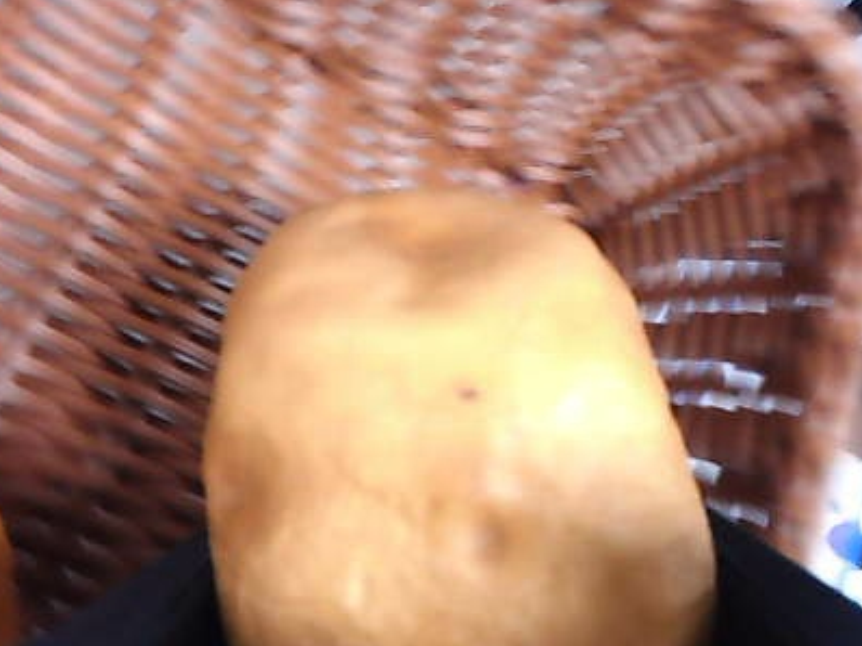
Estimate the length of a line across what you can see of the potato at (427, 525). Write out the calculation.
Real span ≈ 5.2 cm
Endpoints: (212, 531), (705, 519)
Span in the image = √((705 − 212)² + (531 − 519)²) = 493 px
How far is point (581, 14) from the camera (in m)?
0.219
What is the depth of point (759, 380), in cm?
21.3
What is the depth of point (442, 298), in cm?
10.1
